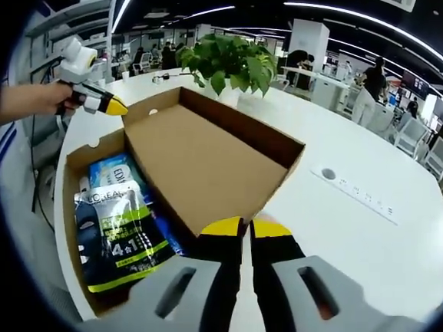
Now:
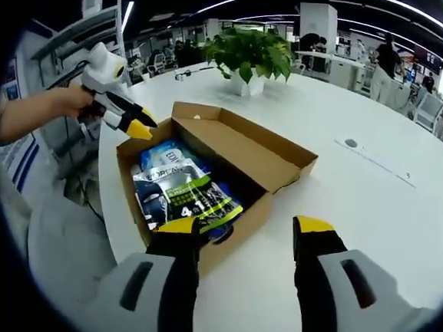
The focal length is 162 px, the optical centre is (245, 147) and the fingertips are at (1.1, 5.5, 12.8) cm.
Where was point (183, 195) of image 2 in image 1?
[118, 229]
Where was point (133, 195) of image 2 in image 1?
[72, 216]
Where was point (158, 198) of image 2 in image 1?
[93, 227]
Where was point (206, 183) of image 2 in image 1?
[144, 217]
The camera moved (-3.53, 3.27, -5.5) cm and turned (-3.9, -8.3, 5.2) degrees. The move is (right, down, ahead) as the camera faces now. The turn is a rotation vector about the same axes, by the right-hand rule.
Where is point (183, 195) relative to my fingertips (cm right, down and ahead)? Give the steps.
Match in image 1: (118, 229)
Lens distortion: too large to triangulate
Depth by eye ≈ 21.3 cm
Right of the camera ≈ -8.9 cm
Down from the camera ≈ 7.0 cm
From the fingertips = (right, down, depth) − fingertips = (-8.9, 7.0, 21.3) − (1.1, 5.5, 12.8) = (-10.0, 1.5, 8.5) cm
If I closed now, would that point be between the fingertips? no
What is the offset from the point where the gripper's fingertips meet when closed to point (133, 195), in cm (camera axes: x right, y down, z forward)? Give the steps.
Match in image 1: (72, 216)
Lens distortion: too large to triangulate
Depth by eye ≈ 20.8 cm
Right of the camera ≈ -18.2 cm
Down from the camera ≈ 7.8 cm
From the fingertips = (right, down, depth) − fingertips = (-18.2, 7.8, 20.8) − (1.1, 5.5, 12.8) = (-19.3, 2.3, 8.0) cm
If I closed now, would that point be between the fingertips? no
